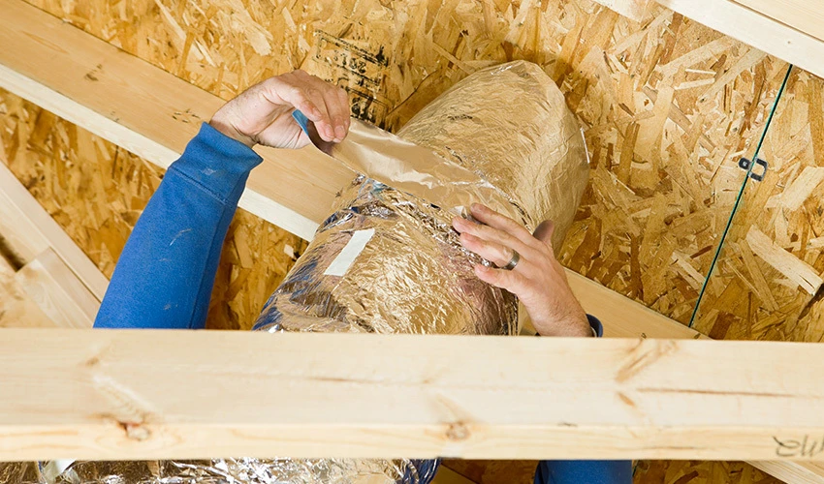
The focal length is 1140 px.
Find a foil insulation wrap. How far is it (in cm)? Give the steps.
Pixel: (389, 273)
Edge pixels: (292, 269), (513, 296)
Size in pixels = √((513 - 292)² + (296 - 269)²) = 223 px
Physical size ≈ 23.0 cm
Distance from the camera = focal length × physical size / size in pixels = 1140 × 23.0 / 223 = 117.6 cm
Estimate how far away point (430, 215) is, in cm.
121.4
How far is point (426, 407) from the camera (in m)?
0.870
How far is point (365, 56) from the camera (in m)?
1.619
